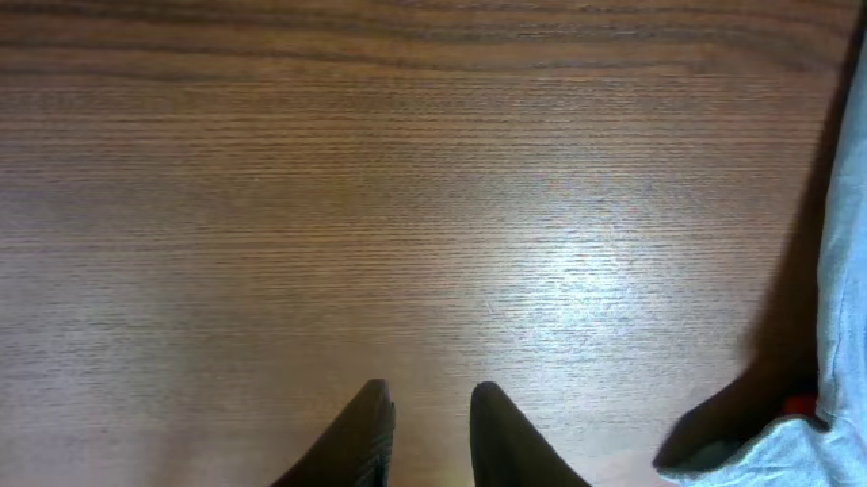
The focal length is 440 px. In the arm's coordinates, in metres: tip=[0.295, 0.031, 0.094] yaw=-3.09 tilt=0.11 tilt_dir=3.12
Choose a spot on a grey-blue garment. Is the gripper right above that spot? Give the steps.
Grey-blue garment: at (795, 455)
Going straight down, the gripper lands at: (405, 220)
Gap right in the image ~ 0.207 m
Gap up in the image ~ -0.134 m
Image right, in the arm's axes = (cos(yaw), sin(yaw)) = (cos(-3.09), sin(-3.09)) = (-0.999, -0.052)
Image up, in the arm's axes = (-sin(yaw), cos(yaw)) = (0.052, -0.999)
Move = gap right * image right + gap up * image up = 0.207 * (-0.999, -0.052) + (-0.134) * (0.052, -0.999) = (-0.214, 0.123) m
Target = tip + move = (0.295, 0.031) + (-0.214, 0.123) = (0.081, 0.154) m
Distance to move = sqrt((-0.214)**2 + 0.123**2) = 0.247 m
Lined up (within 0.02 m)? 0.247 >= 0.02, so no
